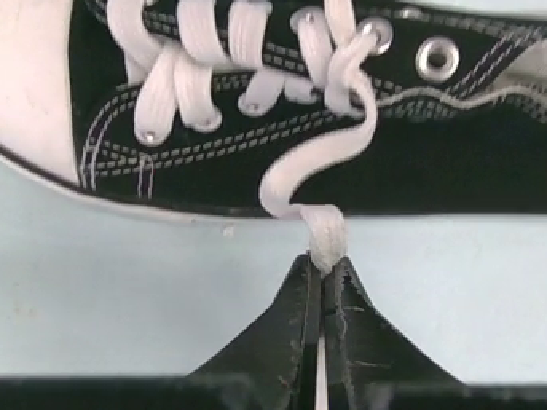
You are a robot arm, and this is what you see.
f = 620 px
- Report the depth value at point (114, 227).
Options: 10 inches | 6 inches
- 10 inches
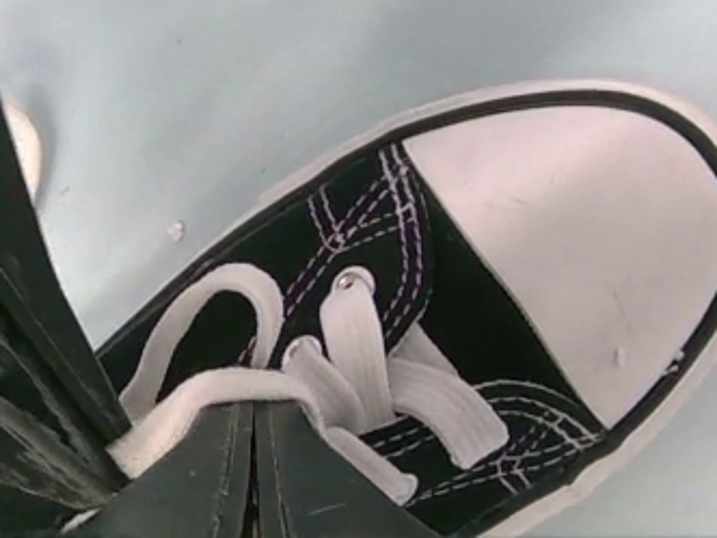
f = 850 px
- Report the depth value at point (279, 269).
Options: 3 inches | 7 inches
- 7 inches
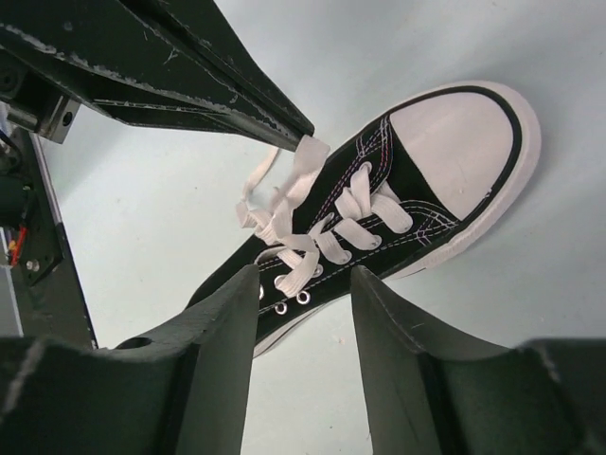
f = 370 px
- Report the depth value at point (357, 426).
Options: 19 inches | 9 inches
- 9 inches
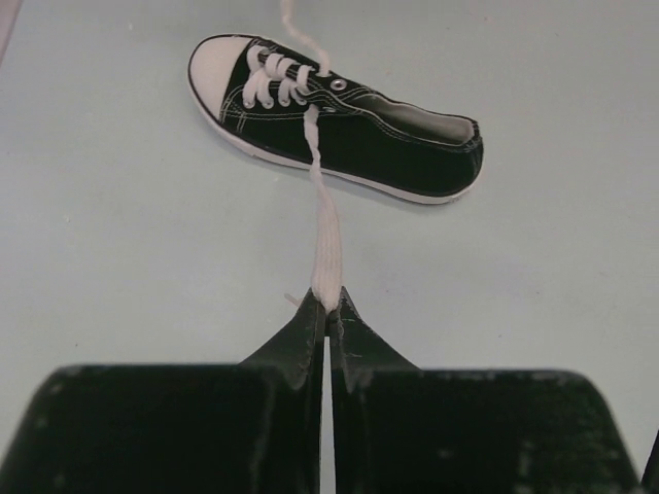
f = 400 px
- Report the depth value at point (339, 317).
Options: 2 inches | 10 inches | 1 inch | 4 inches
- 4 inches
